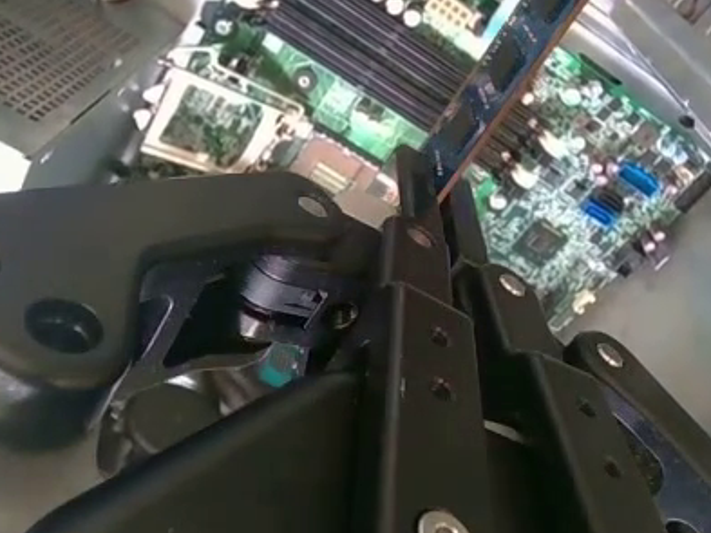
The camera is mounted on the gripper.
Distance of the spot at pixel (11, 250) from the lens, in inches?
Around 3 in.
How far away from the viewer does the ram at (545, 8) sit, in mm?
Around 135 mm.
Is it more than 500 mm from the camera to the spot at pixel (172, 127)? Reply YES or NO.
NO.
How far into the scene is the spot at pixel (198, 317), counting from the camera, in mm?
Around 105 mm.
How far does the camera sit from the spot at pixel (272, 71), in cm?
Around 33 cm.
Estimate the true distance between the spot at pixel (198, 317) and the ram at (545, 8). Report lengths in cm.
Around 9 cm.
